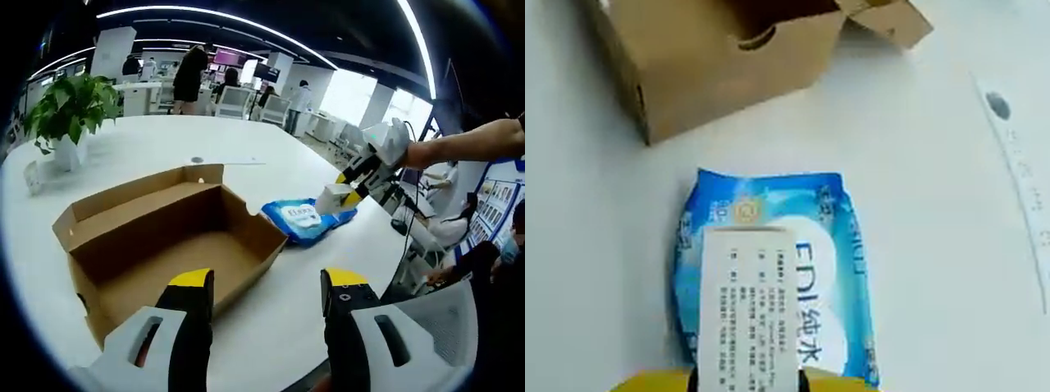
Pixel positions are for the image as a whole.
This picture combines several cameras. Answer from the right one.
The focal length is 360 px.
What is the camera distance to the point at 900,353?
0.816 feet

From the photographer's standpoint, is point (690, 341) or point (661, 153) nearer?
point (690, 341)

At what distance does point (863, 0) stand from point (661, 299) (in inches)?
14.48

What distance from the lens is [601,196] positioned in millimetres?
231

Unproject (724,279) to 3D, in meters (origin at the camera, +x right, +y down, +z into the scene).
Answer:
(-0.017, 0.023, 0.097)

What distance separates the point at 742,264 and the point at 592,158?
19.6cm

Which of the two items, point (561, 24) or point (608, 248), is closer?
point (608, 248)

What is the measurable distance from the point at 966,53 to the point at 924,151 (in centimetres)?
20.5

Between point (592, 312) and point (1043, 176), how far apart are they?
0.49 metres

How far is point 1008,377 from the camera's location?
0.875 ft

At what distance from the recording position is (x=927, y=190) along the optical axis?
0.31 metres

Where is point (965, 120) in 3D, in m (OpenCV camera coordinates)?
(0.196, -0.082, 0.360)

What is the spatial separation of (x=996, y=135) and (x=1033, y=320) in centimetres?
20.7

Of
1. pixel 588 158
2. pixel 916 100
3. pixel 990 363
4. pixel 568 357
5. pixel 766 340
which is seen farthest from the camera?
pixel 916 100

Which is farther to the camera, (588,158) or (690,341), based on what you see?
(588,158)

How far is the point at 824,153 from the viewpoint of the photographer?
0.29 metres

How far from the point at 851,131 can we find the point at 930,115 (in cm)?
10.2

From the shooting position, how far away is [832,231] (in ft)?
0.75

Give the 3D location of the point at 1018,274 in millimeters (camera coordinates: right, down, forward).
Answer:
(236, 77, 309)

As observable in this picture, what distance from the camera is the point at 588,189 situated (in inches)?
9.04

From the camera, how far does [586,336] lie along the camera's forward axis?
19.5 cm

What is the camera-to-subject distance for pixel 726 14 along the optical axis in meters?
0.32

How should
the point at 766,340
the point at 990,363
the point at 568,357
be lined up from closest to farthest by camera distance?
the point at 766,340
the point at 568,357
the point at 990,363
